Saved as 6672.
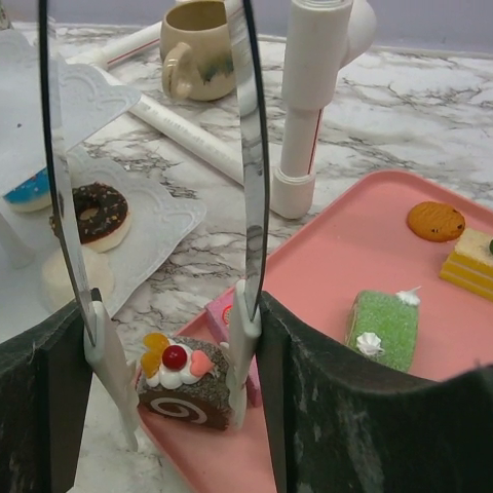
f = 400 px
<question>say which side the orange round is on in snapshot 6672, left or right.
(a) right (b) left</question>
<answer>a</answer>
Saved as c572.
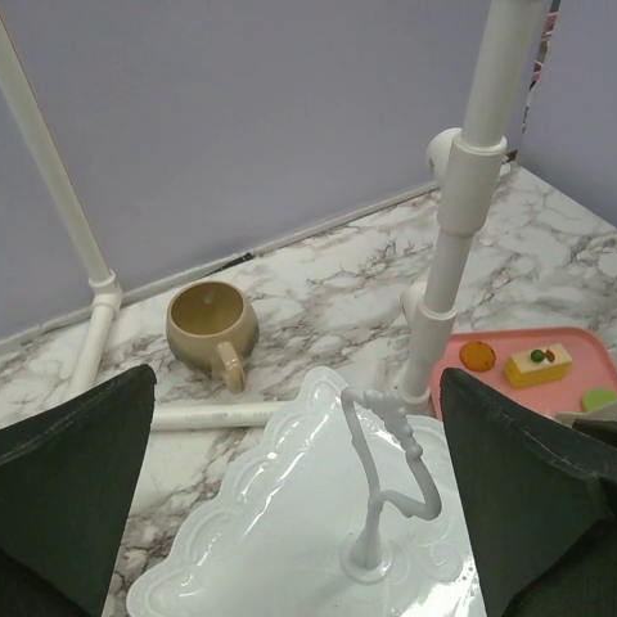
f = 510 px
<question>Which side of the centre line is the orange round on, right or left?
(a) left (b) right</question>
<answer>b</answer>
